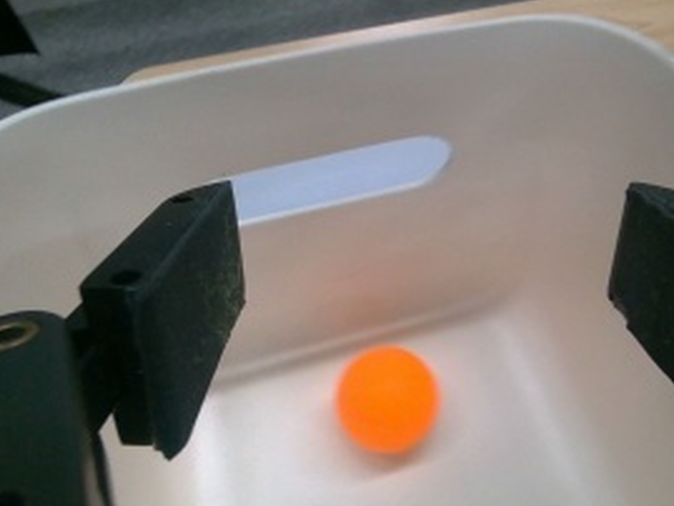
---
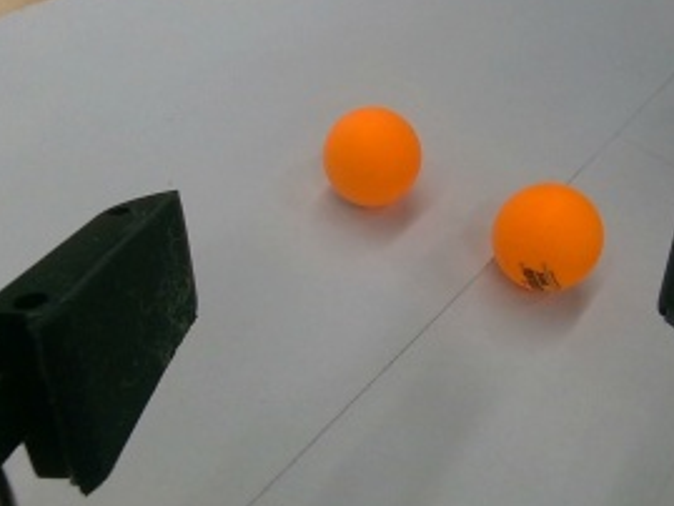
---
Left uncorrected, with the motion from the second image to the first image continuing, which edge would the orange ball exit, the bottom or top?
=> bottom
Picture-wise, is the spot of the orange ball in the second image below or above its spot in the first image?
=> above
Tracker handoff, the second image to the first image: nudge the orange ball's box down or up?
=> down
